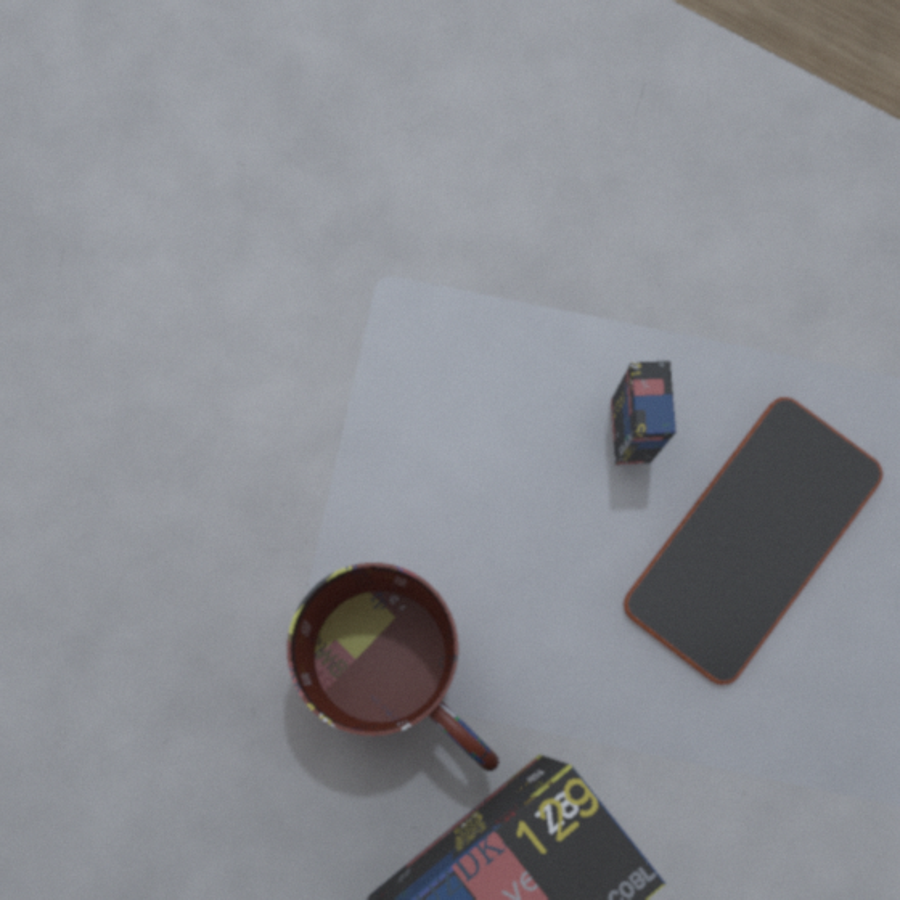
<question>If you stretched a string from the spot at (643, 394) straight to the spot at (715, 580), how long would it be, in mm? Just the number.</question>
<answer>125</answer>
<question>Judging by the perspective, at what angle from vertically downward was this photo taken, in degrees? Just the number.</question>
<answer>11</answer>
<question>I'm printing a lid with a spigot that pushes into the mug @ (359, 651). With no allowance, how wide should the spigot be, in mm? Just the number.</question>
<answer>78</answer>
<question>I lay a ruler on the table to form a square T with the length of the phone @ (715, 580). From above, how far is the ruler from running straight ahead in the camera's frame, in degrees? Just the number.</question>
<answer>52</answer>
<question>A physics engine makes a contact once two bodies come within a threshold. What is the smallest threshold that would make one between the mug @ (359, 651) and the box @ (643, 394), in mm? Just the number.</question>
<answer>123</answer>
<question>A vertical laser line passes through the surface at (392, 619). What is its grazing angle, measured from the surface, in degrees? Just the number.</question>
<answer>90</answer>
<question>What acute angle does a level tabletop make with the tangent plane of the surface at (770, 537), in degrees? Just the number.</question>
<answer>0</answer>
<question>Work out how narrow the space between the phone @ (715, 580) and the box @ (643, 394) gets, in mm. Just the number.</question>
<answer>32</answer>
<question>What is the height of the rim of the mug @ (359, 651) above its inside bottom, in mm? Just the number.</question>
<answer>88</answer>
